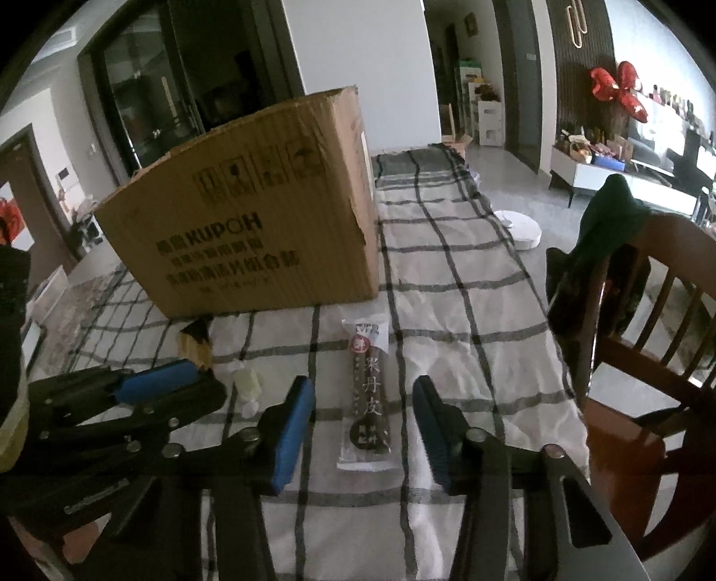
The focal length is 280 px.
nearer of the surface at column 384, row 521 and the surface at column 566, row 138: surface at column 384, row 521
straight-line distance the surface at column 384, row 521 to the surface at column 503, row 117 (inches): 140.7
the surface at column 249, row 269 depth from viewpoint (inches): 7.5
